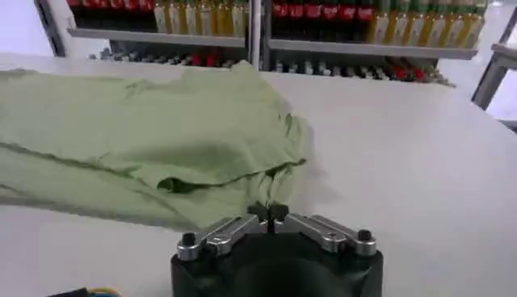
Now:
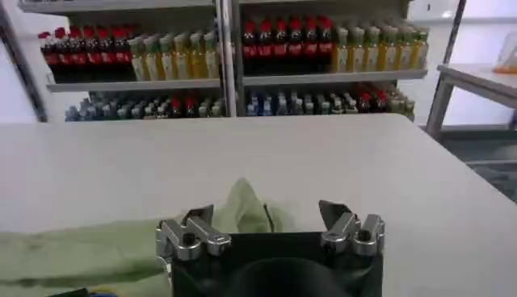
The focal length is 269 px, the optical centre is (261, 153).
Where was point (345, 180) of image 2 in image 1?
[380, 147]
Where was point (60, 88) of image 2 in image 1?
[81, 33]
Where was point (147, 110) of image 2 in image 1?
hidden
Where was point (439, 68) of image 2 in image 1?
[493, 47]
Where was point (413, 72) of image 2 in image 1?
[460, 51]
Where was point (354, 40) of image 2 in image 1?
[398, 8]
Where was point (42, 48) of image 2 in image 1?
out of view
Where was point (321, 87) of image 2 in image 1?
[353, 59]
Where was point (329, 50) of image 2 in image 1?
[369, 17]
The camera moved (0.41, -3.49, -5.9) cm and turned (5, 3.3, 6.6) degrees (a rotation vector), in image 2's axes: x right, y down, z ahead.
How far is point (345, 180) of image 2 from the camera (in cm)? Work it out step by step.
Match in image 1: (380, 147)
Lens distortion: small
With the camera's turn undone = (380, 147) rotated by (-5, -3.3, -6.6) degrees = (362, 158)
Disparity in y = 158 − 180 = -22 px
Pixels from centre = 158 − 153 = 5 px
Depth = (focal length × move down − pixels from centre × move ahead) ÷ disparity = (269 × (-3.49) − 5 × (-5.9)) ÷ (-22) = (-938.81 − (-29.5)) ÷ (-22) = -909.31 ÷ (-22) = 41.3 cm
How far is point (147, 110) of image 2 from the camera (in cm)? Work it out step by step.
Match in image 1: hidden, so can't triangulate
Depth ≈ 139.4 cm
